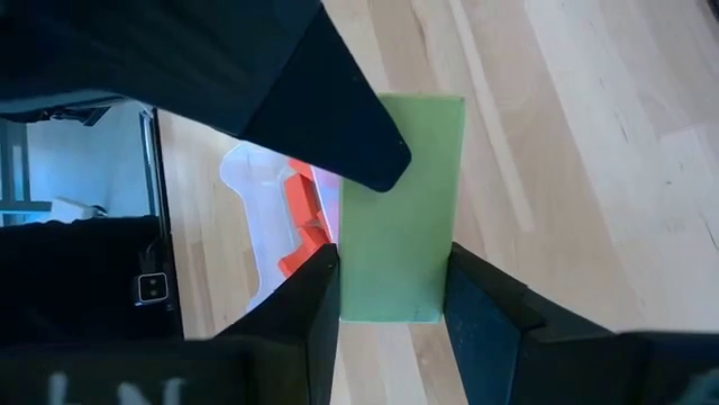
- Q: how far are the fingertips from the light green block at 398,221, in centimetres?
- 2.2 cm
